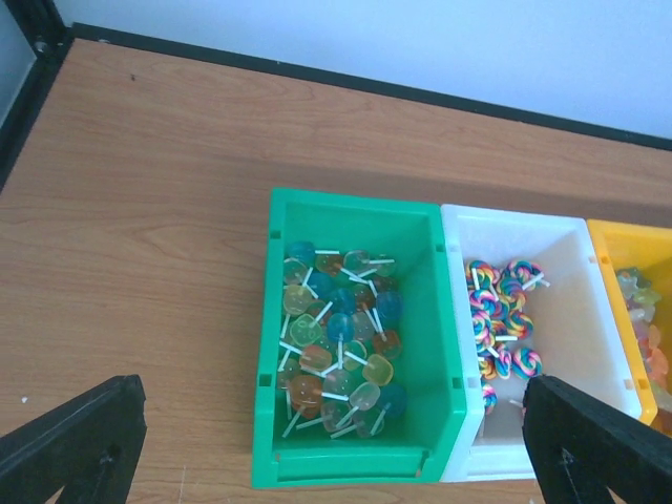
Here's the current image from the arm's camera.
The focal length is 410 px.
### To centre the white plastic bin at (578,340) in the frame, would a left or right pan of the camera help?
right

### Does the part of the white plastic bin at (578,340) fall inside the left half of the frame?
no

